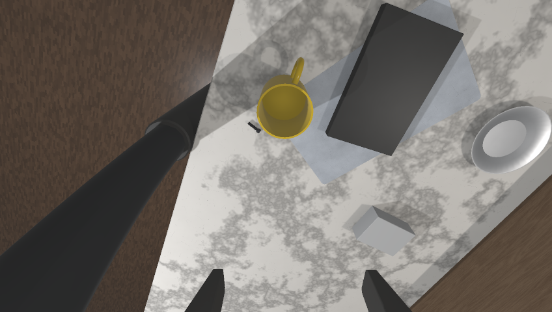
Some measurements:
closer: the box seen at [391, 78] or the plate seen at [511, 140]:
the box
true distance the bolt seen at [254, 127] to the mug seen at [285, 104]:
7.4 cm
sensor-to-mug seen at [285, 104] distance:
46.1 cm
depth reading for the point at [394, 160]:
51.4 cm
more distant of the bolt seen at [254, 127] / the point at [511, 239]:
the point at [511, 239]
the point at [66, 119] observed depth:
145.6 cm
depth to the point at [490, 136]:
48.4 cm
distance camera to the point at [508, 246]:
61.9 cm
